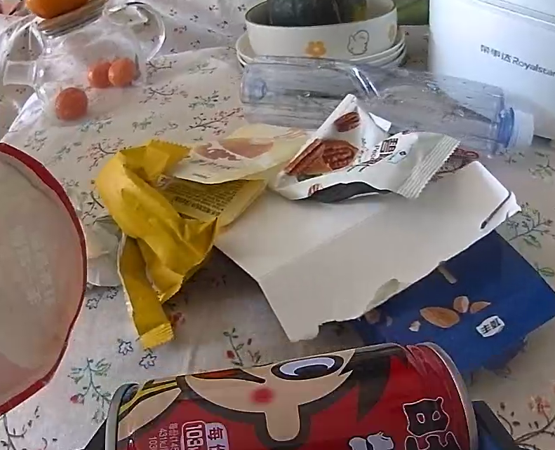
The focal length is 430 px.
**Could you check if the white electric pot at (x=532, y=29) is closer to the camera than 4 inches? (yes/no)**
No.

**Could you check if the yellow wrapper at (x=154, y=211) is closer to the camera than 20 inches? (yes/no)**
Yes.

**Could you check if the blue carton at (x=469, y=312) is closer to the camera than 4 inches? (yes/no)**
No.

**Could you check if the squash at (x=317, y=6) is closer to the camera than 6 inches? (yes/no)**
No.

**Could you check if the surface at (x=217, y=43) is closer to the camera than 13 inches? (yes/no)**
No.

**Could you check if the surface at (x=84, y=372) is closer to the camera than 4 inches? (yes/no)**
No.

